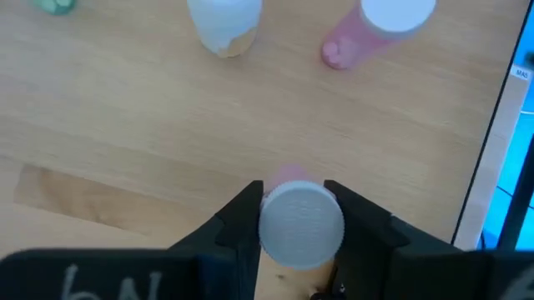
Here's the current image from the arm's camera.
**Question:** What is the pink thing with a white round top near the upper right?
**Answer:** It looks like a small pink bottle or container with a white lid.

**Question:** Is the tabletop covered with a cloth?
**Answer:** No, the tabletop is bare wood or a wood-look surface.

**Question:** how wide would u say the pale cap at (300, 224) is
**Answer:** 2.5 cm

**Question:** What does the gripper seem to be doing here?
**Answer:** It seems to be grasping or about to pick up a small container by its round, pale top.

